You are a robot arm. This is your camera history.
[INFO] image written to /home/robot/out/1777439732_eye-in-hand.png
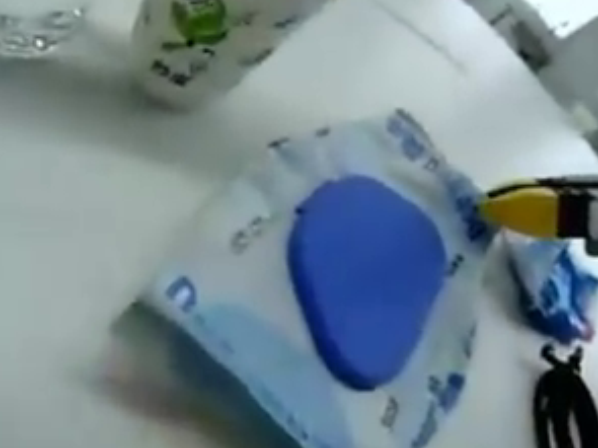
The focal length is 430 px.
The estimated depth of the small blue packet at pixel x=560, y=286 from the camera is 29.9 cm.
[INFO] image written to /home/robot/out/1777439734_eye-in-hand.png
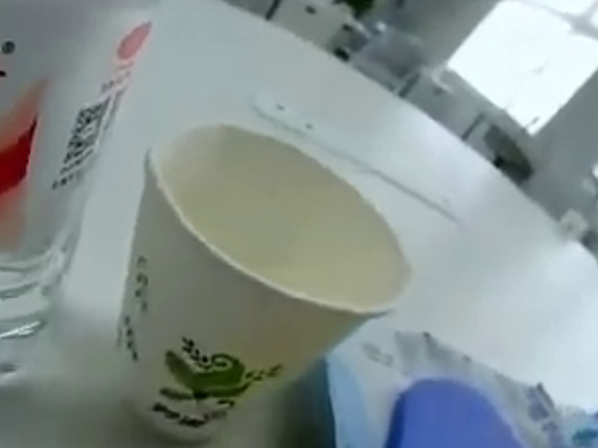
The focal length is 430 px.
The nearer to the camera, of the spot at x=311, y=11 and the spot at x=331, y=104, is the spot at x=331, y=104.
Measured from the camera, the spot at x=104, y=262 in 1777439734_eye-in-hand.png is 16.2 cm away.
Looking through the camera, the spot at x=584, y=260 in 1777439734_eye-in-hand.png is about 108.0 cm away.
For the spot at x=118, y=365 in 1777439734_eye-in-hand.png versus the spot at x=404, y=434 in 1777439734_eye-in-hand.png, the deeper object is the spot at x=404, y=434 in 1777439734_eye-in-hand.png.
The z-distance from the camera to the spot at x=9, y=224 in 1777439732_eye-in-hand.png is 10.7 cm.
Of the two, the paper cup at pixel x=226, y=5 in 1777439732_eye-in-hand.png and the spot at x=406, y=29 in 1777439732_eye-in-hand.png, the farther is the spot at x=406, y=29 in 1777439732_eye-in-hand.png.
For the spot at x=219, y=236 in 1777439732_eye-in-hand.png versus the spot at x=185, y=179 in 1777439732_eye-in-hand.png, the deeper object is the spot at x=185, y=179 in 1777439732_eye-in-hand.png.
